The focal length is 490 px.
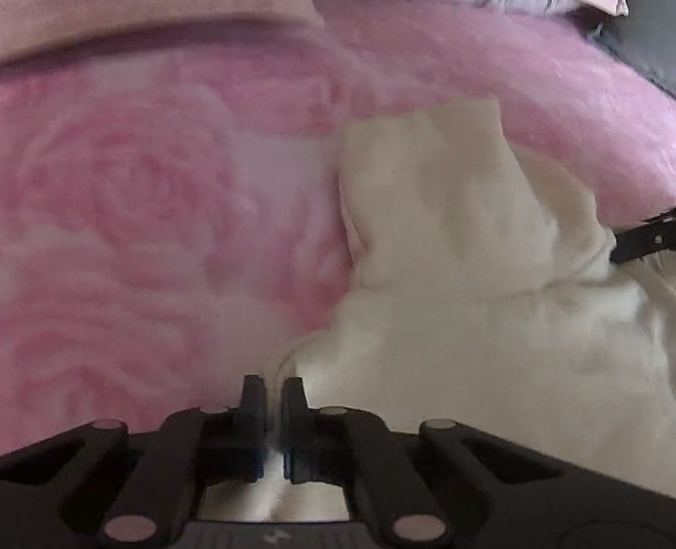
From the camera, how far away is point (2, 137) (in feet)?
0.679

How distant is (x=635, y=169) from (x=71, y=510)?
0.492 meters

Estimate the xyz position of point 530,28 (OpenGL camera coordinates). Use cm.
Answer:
(28.2, 34.2, -59.1)

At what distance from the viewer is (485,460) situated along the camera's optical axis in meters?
0.087

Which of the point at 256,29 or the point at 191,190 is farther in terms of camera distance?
the point at 256,29

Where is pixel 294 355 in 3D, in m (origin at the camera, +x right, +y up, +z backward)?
(-0.015, -0.029, -0.176)

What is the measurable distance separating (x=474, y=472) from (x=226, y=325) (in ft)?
0.422

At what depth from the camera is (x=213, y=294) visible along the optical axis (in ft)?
0.632

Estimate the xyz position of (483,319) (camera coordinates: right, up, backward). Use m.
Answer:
(0.063, -0.019, -0.206)

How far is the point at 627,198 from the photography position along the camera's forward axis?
0.358 metres

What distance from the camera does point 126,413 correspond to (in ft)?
0.500

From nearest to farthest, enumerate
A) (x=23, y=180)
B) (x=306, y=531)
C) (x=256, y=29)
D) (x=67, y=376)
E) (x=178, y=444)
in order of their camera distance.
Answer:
1. (x=306, y=531)
2. (x=178, y=444)
3. (x=67, y=376)
4. (x=23, y=180)
5. (x=256, y=29)

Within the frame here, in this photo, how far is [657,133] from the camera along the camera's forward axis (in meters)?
0.500

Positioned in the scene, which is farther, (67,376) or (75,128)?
(75,128)

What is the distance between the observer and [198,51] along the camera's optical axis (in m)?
0.298

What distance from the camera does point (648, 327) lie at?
235 mm

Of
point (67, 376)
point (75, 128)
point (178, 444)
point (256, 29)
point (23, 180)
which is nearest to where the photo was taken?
point (178, 444)

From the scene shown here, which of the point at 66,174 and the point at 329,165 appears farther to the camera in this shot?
the point at 329,165

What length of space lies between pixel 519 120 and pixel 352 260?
9.59 inches

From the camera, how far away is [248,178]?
23.9 centimetres

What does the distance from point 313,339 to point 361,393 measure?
0.028 metres

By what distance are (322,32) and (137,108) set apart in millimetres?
192

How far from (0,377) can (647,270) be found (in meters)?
0.348
